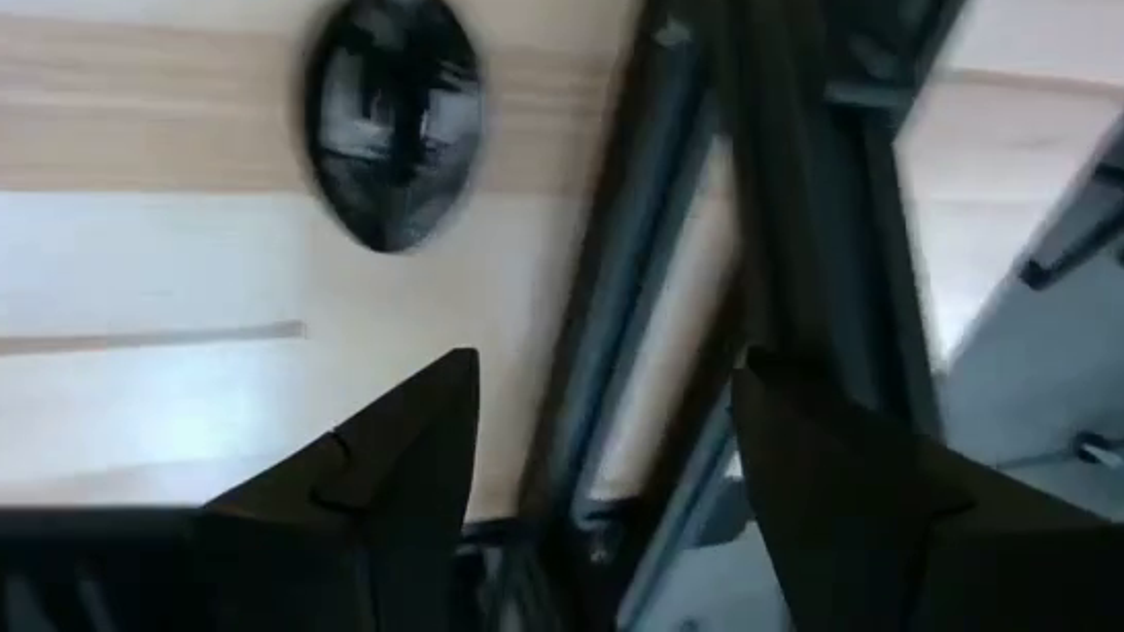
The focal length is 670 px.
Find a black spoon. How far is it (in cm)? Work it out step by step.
Location: (392, 87)
Endpoints: (305, 72), (478, 72)
Size in the image = 478 − 305 = 173 px
Real size ≈ 3.5 cm
Distance = focal length × real size / size in the image = 670 × 3.5 / 173 = 13.6 cm
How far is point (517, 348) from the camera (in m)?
0.21
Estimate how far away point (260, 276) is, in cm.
16.6
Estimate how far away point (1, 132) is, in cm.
12.9
